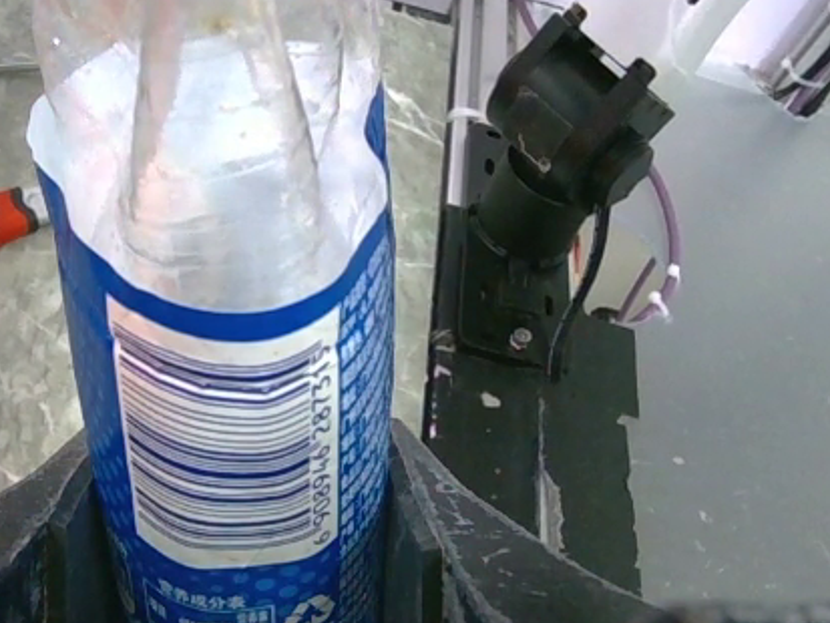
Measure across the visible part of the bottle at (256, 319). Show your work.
Real span ≈ 3.6 cm
Edges: (70, 328), (391, 313)
Span in pixels = √((391 - 70)² + (328 - 313)²) = 321 px
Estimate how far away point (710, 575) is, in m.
0.45
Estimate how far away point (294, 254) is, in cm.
8.6
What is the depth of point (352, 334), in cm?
9.5
